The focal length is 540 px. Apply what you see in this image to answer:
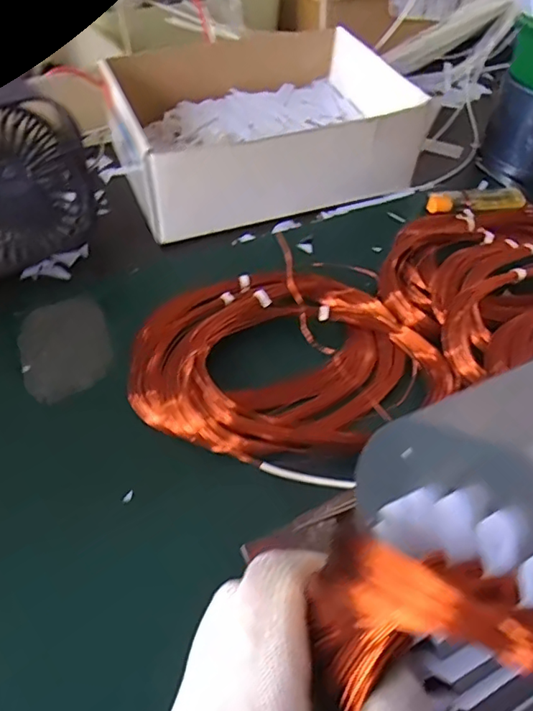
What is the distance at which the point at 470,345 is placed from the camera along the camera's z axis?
0.359 m

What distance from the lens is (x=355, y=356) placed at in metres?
0.357

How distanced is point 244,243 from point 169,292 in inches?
3.12

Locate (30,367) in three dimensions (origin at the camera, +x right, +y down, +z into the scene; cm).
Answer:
(-15.4, 0.8, 35.4)

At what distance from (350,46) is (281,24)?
0.203m

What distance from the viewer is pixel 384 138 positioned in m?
0.443

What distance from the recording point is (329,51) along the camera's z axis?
546 millimetres

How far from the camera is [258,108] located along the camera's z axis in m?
0.511

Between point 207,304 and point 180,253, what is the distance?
0.251 ft

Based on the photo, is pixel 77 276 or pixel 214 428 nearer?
pixel 214 428

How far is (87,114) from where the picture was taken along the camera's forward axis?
52.9 cm

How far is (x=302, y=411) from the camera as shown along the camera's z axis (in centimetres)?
33.7

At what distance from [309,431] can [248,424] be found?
0.035 m

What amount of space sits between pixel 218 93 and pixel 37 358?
1.112 feet

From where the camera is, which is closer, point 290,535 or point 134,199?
point 290,535

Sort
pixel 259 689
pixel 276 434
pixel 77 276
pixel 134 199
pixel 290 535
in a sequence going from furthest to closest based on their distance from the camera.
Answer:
pixel 134 199
pixel 77 276
pixel 276 434
pixel 290 535
pixel 259 689

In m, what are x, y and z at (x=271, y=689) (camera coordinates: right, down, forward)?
(0.001, 0.092, 0.149)

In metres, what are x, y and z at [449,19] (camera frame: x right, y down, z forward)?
(0.229, -0.422, 0.679)

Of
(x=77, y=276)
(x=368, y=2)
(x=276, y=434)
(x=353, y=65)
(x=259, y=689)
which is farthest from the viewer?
(x=368, y=2)

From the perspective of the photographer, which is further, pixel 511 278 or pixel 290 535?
pixel 511 278

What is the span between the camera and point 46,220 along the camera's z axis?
0.415 meters

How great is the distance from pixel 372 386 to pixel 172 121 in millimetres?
326

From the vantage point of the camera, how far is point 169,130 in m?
0.502
